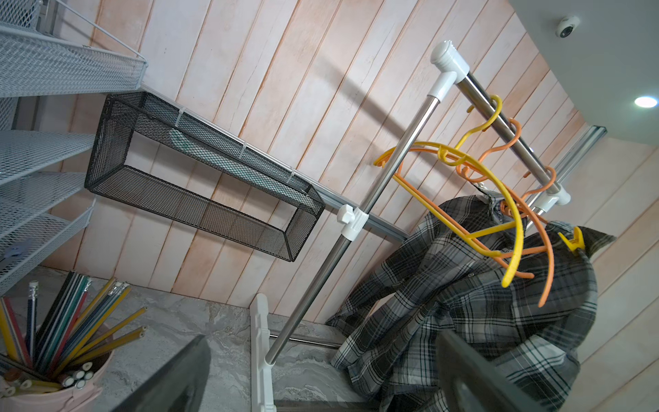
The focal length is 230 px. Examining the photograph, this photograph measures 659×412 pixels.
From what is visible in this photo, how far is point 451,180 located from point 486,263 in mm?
290

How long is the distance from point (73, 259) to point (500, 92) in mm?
1038

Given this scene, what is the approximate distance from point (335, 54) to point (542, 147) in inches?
27.25

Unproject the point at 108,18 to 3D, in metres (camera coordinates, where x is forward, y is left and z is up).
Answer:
(0.341, 0.318, 0.269)

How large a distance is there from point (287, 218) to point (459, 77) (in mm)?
419

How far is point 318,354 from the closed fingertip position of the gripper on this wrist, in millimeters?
615

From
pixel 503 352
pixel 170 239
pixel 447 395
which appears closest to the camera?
pixel 447 395

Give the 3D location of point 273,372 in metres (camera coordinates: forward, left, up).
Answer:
(0.502, 0.109, -0.328)

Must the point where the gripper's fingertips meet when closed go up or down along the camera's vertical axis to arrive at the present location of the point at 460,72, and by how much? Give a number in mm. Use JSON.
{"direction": "up", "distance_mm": 225}

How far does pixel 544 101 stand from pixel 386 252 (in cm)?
58.1

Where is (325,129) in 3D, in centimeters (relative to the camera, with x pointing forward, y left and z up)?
(51.4, -0.4, 17.0)

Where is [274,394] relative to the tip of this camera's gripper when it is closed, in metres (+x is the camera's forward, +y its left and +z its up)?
(-0.034, 0.013, 0.005)

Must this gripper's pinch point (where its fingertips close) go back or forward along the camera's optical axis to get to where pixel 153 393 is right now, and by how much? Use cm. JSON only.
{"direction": "back", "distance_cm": 3.3}

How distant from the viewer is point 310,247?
2.063 feet

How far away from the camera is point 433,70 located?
20.77 inches

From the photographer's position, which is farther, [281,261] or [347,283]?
[347,283]

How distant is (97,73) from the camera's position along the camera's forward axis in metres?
0.267

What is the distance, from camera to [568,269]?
0.351m

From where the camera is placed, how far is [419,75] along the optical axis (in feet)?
1.718

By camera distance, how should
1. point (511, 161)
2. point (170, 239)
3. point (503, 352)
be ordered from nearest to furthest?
point (503, 352) → point (170, 239) → point (511, 161)

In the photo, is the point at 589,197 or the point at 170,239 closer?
the point at 170,239

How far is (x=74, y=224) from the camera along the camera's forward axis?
35.3 cm

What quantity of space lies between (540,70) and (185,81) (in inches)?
32.69

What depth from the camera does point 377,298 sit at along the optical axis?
2.312 feet

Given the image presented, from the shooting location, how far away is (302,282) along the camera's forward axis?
2.184ft

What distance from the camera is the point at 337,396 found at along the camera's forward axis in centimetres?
55.4

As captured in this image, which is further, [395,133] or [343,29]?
[395,133]
